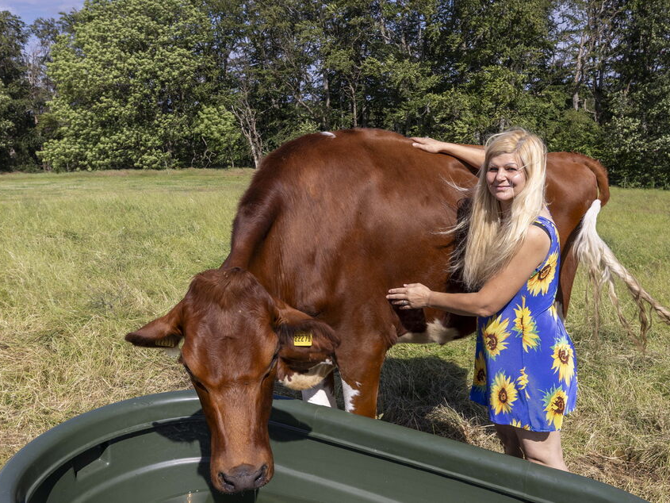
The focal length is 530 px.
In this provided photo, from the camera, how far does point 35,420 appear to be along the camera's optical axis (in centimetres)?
378

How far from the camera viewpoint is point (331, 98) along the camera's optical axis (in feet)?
133

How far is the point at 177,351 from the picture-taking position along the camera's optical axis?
228 centimetres

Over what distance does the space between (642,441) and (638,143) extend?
29579 mm

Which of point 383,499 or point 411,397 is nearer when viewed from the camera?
point 383,499

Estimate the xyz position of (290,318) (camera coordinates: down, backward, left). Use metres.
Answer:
(0.28, -2.21, 0.18)

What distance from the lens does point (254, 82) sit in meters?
40.5

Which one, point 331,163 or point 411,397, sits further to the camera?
point 411,397

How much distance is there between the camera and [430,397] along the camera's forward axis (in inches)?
174

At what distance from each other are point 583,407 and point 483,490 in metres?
2.53

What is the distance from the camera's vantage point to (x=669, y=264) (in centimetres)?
805

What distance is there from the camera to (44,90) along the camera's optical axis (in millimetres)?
51967

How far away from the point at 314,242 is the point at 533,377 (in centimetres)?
127

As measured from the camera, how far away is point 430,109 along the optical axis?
34086mm

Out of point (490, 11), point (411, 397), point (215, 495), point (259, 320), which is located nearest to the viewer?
point (259, 320)

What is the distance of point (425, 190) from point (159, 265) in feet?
17.1

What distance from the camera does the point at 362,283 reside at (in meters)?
2.97

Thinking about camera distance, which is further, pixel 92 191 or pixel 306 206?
pixel 92 191

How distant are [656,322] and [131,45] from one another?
4249cm

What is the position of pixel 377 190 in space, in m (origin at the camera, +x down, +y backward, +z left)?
(-0.36, -3.08, -0.24)

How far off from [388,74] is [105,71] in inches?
808

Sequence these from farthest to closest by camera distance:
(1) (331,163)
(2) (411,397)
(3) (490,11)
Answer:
1. (3) (490,11)
2. (2) (411,397)
3. (1) (331,163)

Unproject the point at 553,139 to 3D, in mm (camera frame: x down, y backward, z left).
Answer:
(-6953, -32840, -13516)
